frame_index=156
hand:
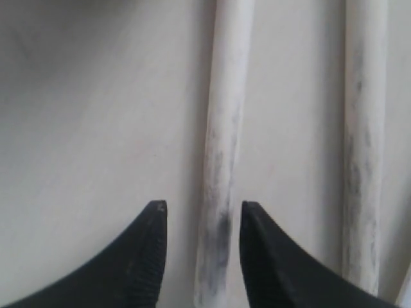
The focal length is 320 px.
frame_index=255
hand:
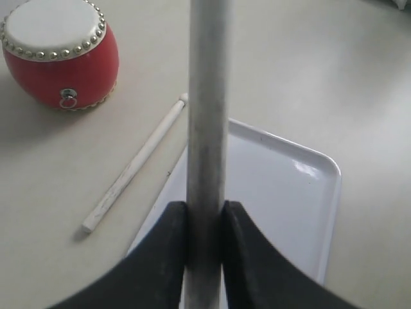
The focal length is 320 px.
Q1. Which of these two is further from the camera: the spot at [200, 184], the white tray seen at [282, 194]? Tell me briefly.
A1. The white tray seen at [282, 194], I'd say.

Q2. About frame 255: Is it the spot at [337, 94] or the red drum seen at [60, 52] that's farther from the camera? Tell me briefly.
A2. The farther one is the spot at [337, 94].

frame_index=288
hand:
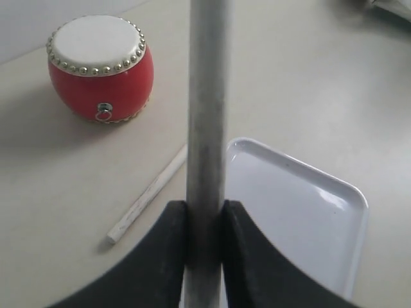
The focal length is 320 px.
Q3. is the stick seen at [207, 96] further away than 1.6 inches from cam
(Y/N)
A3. Y

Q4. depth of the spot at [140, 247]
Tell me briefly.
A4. 3.3 inches or so.

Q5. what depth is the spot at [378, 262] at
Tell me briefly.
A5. The depth is 14.3 inches.

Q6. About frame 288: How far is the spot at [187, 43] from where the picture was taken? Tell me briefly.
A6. I'd say 23.4 inches.

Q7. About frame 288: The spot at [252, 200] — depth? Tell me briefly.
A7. Estimated at 15.8 inches.

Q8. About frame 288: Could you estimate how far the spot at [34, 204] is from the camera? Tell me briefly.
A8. 14.9 inches, roughly.

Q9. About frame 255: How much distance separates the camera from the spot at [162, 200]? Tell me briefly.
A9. The spot at [162, 200] sits about 14.7 inches away.

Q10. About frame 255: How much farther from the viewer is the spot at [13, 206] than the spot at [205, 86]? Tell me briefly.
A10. Depth difference is 10.4 inches.

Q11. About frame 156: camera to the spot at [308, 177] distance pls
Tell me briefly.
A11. Roughly 5.7 inches.

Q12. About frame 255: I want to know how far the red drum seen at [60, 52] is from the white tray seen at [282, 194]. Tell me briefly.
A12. 12.3 inches

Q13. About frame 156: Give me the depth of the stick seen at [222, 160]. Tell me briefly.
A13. The stick seen at [222, 160] sits about 5.4 inches away.

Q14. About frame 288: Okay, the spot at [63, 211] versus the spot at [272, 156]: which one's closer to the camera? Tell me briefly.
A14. The spot at [63, 211] is closest.

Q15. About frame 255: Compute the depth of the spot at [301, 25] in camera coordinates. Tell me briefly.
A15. It's about 23.5 inches away.

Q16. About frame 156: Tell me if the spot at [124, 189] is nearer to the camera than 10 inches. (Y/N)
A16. Y

